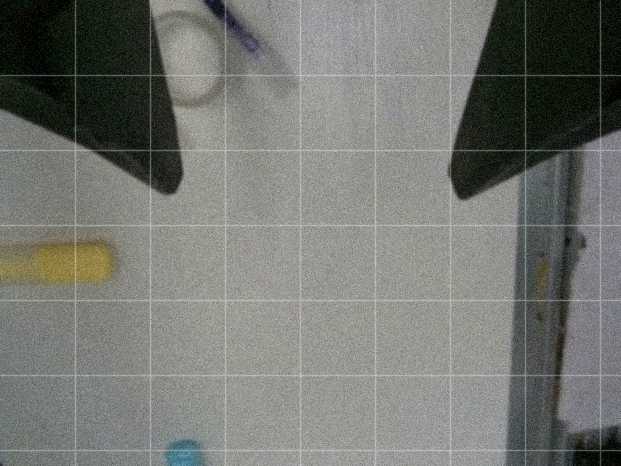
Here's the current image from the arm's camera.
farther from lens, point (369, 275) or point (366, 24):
point (369, 275)
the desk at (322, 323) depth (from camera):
36 cm
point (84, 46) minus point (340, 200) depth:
-25 cm
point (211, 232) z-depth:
33 cm
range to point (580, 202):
35 cm
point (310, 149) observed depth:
32 cm
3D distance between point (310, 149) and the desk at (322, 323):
12 cm
